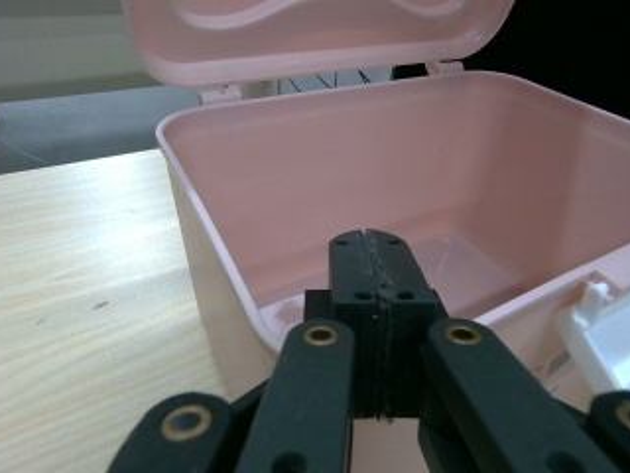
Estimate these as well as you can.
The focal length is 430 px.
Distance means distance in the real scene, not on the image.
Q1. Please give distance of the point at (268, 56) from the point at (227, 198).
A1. 7.5 centimeters

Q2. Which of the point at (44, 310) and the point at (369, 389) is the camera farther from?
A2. the point at (44, 310)

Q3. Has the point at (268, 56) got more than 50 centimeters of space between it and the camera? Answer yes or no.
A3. no

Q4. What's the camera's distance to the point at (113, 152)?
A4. 174.9 centimeters

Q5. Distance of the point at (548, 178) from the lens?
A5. 25.4 centimeters

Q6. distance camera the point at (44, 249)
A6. 31.2 centimeters

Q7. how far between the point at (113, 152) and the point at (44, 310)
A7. 166.3 centimeters

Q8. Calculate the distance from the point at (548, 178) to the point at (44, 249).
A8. 34.4 centimeters

